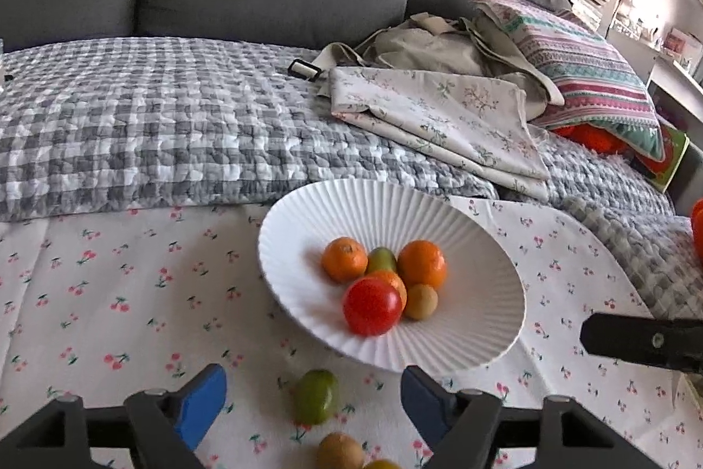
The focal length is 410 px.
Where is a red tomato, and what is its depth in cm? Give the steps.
Position in the image: (372, 302)
Edges: (343, 306), (402, 306)
Size in pixels = 402 − 343 = 59 px
True size ≈ 3.8 cm
Depth = focal length × true size ÷ size in pixels = 410 × 3.8 ÷ 59 = 26.4 cm
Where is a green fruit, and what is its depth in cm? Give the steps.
Position in the image: (314, 396)
Edges: (293, 397), (337, 397)
Size in pixels = 337 − 293 = 44 px
True size ≈ 2.6 cm
Depth = focal length × true size ÷ size in pixels = 410 × 2.6 ÷ 44 = 24.2 cm
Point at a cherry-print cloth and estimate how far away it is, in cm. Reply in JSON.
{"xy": [4, 317], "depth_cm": 24.1}
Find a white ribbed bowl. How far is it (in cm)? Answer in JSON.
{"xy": [477, 322], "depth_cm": 28.6}
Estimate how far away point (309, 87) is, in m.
0.514
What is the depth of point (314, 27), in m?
0.704
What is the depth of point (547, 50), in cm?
54.2
